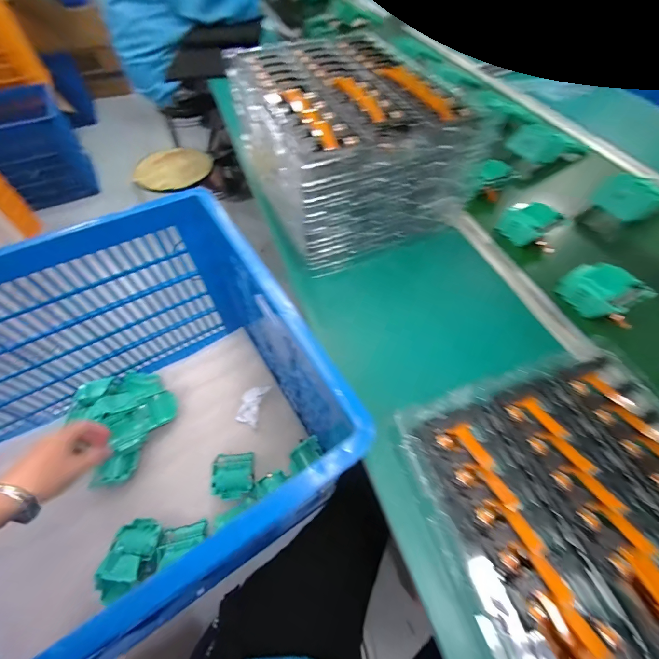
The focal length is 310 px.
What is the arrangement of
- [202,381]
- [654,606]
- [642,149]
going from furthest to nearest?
1. [642,149]
2. [202,381]
3. [654,606]

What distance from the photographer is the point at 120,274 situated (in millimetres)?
524

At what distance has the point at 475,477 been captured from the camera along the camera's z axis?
0.934 feet

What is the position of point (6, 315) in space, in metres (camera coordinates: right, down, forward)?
(-0.492, -0.021, 0.465)

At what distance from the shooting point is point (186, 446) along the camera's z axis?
2.212 ft

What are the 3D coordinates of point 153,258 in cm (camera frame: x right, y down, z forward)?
(-31.2, -12.5, 54.2)

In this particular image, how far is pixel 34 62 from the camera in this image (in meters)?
1.78

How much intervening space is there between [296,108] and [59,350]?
1.897 ft

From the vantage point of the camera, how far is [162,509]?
0.63 m

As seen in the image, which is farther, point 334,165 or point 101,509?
point 101,509

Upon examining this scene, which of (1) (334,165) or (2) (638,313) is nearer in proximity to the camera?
(1) (334,165)

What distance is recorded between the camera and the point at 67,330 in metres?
0.54

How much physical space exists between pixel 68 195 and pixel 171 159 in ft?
3.48

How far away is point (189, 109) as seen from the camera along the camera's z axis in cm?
149.5

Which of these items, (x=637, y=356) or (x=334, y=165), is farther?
(x=637, y=356)

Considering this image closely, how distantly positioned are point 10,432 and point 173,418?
0.33 metres

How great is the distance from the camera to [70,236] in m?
0.44

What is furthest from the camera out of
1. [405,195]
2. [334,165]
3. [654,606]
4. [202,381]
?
[202,381]

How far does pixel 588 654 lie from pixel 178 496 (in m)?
0.67

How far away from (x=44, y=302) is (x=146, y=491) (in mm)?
408

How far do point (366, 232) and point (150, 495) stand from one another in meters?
0.67

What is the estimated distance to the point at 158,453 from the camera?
64.7 centimetres

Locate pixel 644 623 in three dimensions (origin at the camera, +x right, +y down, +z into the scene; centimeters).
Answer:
(23.9, 22.2, 23.1)
